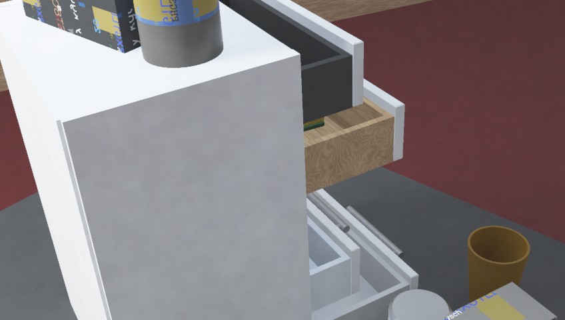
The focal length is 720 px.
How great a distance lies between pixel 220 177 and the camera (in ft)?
2.20

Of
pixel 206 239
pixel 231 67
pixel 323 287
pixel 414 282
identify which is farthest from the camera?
pixel 414 282

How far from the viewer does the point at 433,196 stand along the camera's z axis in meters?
1.22

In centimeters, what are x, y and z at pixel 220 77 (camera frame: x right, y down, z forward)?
(-5.4, -7.1, 62.2)

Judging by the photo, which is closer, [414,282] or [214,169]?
[214,169]

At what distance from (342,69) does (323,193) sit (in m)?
0.41

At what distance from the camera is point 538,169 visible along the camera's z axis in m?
2.44

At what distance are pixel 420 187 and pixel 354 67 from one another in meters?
0.57

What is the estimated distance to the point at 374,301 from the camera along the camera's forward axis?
91.4 centimetres

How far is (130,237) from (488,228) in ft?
1.71

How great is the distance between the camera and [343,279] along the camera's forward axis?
864 mm

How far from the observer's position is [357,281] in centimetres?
87.5

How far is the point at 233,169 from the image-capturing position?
675 millimetres

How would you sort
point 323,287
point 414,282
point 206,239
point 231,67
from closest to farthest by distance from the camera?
1. point 231,67
2. point 206,239
3. point 323,287
4. point 414,282

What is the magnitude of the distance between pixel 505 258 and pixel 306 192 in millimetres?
363

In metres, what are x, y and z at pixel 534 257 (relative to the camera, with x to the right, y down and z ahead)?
(0.378, 0.145, 1.075)

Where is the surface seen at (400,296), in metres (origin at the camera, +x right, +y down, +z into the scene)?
(0.142, 0.164, 0.865)

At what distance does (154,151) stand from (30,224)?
0.68m

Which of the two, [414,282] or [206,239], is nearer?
[206,239]

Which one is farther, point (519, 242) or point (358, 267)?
point (519, 242)

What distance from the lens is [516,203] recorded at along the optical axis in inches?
89.97

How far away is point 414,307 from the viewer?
2.781 feet

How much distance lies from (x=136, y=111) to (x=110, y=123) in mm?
24
